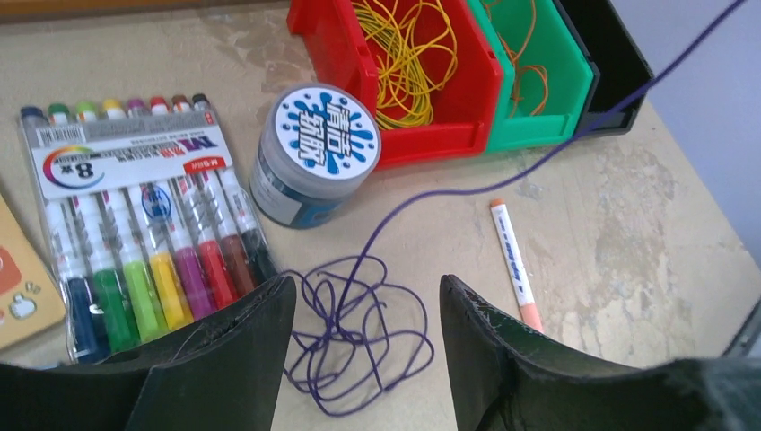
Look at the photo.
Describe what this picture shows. A dark two-fingered gripper is over a beige surface with a tangled purple string, a pack of colored markers, a lidded jar, a loose marker, and red, green and black bins.
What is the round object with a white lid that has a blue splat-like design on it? It is a jar with a lid.
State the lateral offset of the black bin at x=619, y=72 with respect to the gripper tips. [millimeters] Right 273 mm
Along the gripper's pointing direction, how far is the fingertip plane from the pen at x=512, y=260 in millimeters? 108 mm
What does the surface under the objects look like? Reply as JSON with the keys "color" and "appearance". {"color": "beige", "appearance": "mottled, stone-like"}
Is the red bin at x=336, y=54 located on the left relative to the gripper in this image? Yep
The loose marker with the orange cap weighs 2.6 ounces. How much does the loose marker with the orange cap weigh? The loose marker weighs 2.6 ounces.
